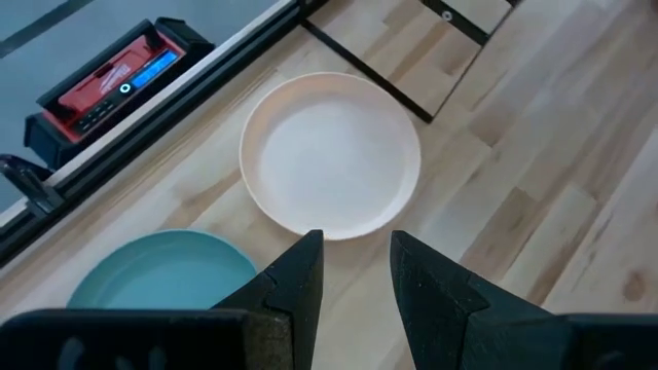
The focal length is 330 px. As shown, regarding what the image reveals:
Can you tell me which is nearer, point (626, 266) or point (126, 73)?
point (626, 266)

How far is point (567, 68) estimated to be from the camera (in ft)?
1.386

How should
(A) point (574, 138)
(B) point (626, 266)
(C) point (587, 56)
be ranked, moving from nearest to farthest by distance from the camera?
1. (B) point (626, 266)
2. (A) point (574, 138)
3. (C) point (587, 56)

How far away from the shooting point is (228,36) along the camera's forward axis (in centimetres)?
142.4

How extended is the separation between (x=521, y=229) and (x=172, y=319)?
0.387 metres

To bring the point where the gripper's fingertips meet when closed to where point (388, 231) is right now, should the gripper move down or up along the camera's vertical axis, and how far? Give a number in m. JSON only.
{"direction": "down", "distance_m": 0.026}

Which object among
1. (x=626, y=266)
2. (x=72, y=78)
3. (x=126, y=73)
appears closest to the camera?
(x=626, y=266)

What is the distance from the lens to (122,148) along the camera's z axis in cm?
33.7

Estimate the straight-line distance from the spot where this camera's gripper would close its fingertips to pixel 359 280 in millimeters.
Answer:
228

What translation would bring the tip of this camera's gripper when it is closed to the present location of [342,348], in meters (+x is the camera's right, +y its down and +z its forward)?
(0.001, 0.129, 0.196)

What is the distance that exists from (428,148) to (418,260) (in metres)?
0.311

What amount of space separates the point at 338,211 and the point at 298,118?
11.4 centimetres

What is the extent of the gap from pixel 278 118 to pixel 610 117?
40.1cm

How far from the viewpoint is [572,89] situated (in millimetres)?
412

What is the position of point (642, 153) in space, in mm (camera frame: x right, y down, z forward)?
(367, -40, 389)

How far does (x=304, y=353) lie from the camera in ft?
0.231

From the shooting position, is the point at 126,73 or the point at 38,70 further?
the point at 38,70

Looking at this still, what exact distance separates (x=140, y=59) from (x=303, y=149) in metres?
0.797

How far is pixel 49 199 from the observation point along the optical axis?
0.306m

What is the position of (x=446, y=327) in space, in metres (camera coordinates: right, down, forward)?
(0.024, 0.029, 0.068)

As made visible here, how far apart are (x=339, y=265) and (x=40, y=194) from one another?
28.6 centimetres

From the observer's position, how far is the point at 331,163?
35.9cm

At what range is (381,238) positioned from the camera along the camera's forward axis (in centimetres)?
33.9

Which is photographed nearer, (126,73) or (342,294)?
(342,294)

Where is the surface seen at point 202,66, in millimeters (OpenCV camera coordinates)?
(-145, -137, 373)

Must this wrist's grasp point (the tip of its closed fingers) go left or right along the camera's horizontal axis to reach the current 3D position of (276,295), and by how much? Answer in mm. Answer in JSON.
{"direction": "left", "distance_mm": 21}

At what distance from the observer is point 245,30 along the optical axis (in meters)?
0.398
